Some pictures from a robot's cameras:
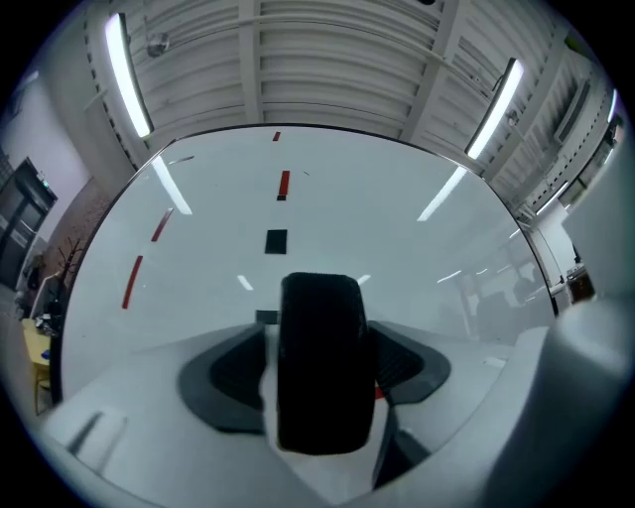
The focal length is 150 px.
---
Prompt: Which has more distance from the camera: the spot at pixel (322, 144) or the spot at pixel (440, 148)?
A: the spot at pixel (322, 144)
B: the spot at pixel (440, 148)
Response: B

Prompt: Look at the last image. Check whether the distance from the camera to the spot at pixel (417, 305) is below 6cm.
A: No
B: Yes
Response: A

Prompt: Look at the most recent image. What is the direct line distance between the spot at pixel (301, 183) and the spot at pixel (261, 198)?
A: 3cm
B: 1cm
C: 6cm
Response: C

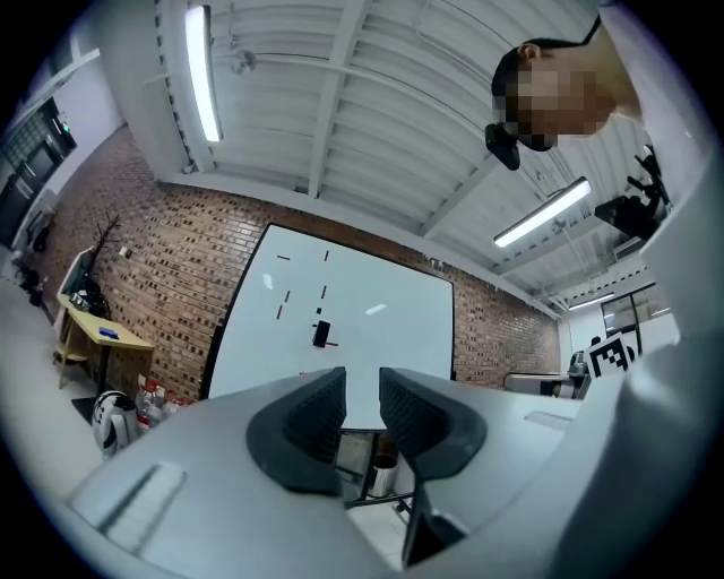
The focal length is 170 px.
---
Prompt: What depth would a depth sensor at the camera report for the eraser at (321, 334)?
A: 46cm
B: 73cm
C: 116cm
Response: B

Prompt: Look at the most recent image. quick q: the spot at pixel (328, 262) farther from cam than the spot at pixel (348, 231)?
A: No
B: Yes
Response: A

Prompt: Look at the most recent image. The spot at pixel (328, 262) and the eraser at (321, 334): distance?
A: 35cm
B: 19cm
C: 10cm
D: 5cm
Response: A

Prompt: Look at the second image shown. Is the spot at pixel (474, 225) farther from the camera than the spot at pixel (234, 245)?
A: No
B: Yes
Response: B

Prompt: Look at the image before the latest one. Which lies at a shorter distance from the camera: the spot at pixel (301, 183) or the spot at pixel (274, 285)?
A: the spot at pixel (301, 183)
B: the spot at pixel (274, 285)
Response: B

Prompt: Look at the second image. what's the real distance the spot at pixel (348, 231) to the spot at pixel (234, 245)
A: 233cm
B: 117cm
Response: B

